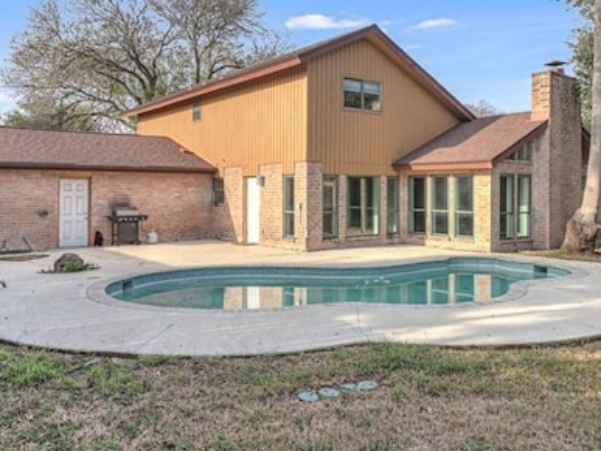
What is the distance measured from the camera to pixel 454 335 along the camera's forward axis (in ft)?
20.5

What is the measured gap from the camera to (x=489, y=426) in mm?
3864

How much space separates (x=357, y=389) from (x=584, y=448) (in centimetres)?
170

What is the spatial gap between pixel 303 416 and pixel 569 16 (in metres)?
19.0

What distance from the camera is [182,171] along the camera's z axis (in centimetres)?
1801

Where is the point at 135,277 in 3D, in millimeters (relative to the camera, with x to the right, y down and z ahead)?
(-3053, 956, 10618)

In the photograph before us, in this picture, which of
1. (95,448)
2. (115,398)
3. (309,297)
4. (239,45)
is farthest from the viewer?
(239,45)

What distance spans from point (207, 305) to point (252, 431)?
18.0 feet

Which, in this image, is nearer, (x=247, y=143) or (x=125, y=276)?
(x=125, y=276)

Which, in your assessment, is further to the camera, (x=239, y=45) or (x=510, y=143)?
(x=239, y=45)

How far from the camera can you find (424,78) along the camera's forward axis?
56.6 ft

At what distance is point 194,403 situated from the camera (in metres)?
4.29

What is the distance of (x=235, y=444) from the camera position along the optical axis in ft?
11.9

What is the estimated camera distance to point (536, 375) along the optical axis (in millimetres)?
4917

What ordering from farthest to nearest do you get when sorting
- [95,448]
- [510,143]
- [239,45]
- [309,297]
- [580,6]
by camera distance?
1. [239,45]
2. [580,6]
3. [510,143]
4. [309,297]
5. [95,448]

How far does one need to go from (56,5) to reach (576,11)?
22949mm

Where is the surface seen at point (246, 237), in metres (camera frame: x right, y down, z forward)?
(-1.66, 0.34, 17.39)

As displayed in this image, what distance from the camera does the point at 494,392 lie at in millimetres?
4522

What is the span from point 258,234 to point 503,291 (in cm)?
833

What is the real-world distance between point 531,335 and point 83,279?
742cm

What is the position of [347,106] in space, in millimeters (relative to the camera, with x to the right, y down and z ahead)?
(1311, -3342, 15777)

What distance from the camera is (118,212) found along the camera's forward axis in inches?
657

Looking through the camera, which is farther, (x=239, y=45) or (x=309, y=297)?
(x=239, y=45)
